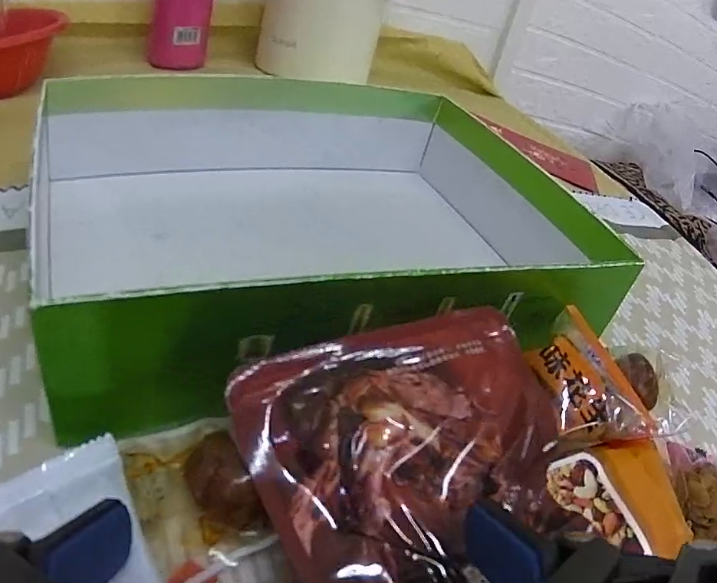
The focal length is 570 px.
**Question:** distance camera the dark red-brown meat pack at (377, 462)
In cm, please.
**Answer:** Roughly 14.8cm.

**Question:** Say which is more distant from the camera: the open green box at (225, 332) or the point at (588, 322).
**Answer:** The point at (588, 322).

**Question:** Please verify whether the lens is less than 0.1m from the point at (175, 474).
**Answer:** No.

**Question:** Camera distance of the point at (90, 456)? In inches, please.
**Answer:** Roughly 6.3in.

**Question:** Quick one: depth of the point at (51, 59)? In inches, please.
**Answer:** Roughly 19.8in.

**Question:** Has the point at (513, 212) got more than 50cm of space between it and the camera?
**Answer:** No.

